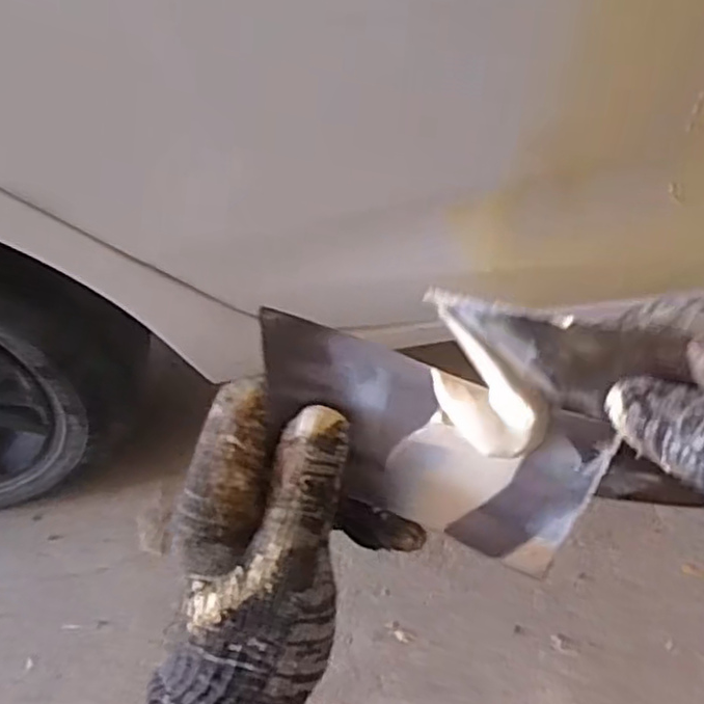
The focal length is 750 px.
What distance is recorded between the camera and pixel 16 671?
73.9cm

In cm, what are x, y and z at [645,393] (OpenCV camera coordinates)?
(8.7, 1.2, 22.0)

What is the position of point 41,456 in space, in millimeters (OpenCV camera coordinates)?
(-315, 106, 755)

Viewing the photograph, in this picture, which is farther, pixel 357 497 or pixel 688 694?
pixel 688 694

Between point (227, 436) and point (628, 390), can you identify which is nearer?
point (628, 390)

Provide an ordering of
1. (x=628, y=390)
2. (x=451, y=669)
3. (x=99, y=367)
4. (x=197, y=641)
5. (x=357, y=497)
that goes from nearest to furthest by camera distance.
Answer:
1. (x=628, y=390)
2. (x=197, y=641)
3. (x=357, y=497)
4. (x=99, y=367)
5. (x=451, y=669)

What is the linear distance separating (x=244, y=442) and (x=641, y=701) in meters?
0.64

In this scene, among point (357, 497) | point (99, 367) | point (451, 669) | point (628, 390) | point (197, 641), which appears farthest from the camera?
point (451, 669)

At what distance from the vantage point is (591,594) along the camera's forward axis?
30.81 inches

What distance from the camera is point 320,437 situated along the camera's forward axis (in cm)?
27.3

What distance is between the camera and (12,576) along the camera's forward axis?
0.79m

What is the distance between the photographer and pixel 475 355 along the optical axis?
0.799 ft

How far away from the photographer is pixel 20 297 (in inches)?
24.10

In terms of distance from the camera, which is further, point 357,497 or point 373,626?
point 373,626

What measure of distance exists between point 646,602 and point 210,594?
64.8cm

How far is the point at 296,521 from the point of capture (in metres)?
0.26

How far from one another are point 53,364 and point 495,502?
46.9cm

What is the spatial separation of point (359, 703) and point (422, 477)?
55.8cm

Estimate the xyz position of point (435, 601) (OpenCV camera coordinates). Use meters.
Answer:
(0.090, 0.270, 0.801)

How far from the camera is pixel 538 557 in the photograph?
0.906ft

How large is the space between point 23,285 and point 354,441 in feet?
1.41

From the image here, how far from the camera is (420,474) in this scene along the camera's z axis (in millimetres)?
284

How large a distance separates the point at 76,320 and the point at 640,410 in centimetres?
52.1
